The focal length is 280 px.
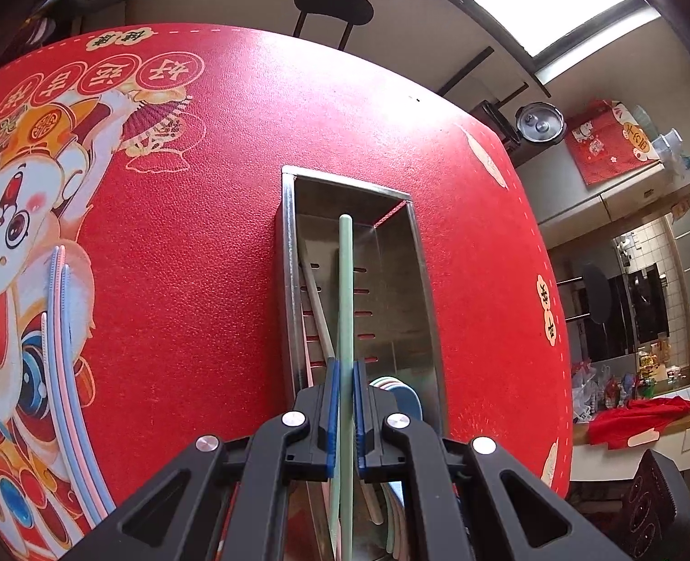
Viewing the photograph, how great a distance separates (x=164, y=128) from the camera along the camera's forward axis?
161 millimetres

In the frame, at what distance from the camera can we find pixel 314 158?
0.219 m

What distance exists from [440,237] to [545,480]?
0.400 meters

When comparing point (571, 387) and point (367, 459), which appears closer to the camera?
point (367, 459)

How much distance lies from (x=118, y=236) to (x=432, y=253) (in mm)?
251

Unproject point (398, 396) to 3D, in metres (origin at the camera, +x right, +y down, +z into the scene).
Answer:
(0.031, 0.066, 0.149)

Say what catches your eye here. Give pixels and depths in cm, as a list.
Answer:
- pale green chopstick (345, 282): 14.2 cm
- steel utensil tray (289, 264): 13.5 cm

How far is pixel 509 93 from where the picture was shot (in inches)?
41.40

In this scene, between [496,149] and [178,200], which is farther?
[496,149]

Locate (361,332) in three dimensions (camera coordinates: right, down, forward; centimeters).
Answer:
(1.1, 3.5, 18.8)

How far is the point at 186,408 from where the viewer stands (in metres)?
0.123

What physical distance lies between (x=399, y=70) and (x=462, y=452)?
4.471 ft

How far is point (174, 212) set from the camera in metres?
0.152

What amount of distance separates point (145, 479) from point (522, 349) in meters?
0.386

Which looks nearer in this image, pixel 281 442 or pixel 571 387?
pixel 281 442

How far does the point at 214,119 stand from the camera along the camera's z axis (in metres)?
0.184

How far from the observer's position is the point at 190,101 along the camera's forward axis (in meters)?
0.178

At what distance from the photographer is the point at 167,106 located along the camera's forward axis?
16.6cm
